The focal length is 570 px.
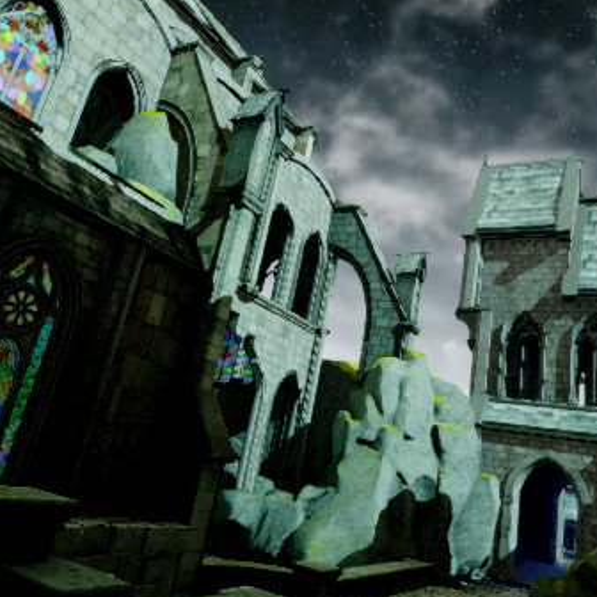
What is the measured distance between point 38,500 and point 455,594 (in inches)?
673

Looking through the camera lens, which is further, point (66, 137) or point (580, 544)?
point (580, 544)

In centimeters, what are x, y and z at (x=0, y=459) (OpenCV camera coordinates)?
(-590, 317, 1206)

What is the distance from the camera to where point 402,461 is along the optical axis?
21.7 metres

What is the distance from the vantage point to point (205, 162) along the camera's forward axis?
16359 millimetres

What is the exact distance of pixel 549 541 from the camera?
3243 cm

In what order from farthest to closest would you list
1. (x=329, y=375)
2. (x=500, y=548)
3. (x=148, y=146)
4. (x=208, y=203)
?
(x=329, y=375) → (x=500, y=548) → (x=148, y=146) → (x=208, y=203)

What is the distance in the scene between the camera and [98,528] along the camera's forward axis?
1081 centimetres

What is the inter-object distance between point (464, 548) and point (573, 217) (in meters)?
16.1

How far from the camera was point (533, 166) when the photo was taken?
1228 inches

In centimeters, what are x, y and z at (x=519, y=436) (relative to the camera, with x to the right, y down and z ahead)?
(986, 602, 2488)

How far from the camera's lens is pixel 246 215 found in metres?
15.2

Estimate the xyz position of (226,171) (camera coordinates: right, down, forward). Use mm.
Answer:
(-1915, -3516, 15530)

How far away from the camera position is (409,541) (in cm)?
2057

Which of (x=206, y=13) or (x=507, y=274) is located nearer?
(x=507, y=274)

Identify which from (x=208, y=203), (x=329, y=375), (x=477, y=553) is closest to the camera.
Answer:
(x=208, y=203)

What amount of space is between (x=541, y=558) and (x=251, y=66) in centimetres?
3119

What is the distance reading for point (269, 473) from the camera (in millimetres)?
25644

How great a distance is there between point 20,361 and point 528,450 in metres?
21.0

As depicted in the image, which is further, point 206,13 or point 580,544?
point 206,13

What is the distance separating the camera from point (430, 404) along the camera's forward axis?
76.1ft

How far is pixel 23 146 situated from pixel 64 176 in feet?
3.11

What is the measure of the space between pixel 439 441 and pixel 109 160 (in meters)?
15.7
